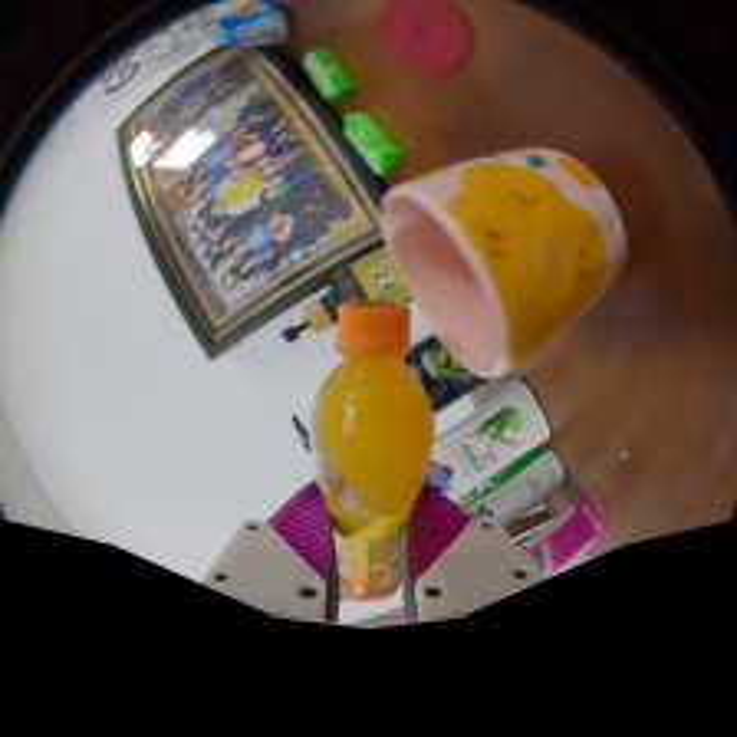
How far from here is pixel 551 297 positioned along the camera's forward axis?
82 millimetres

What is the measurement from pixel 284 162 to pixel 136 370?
475mm

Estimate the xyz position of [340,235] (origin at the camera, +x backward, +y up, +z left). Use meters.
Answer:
(-0.363, 0.180, 0.041)

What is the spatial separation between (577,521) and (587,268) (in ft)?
0.938

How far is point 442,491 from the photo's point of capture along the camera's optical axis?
27.3 cm

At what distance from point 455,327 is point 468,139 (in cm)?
14.0

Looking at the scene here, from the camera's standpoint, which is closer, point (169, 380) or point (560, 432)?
point (560, 432)

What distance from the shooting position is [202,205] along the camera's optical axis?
0.331m

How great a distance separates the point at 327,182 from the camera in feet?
1.091

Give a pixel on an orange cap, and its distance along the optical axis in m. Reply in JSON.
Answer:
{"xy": [376, 327], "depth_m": 0.088}

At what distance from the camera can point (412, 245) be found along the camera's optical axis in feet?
0.468

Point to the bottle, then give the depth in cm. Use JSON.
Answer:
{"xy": [370, 445], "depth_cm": 8.8}

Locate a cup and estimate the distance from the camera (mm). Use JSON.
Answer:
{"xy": [511, 258], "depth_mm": 75}

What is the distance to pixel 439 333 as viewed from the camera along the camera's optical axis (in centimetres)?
15.9

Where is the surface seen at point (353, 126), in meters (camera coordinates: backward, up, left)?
(-0.231, 0.264, 0.018)

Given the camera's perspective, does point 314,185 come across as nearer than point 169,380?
Yes

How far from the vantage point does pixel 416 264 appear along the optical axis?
0.151 meters

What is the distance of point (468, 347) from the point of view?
144 millimetres

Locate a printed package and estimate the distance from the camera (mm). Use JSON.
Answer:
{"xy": [501, 435], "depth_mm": 273}

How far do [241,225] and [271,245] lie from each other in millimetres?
59

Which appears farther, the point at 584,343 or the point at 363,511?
the point at 584,343
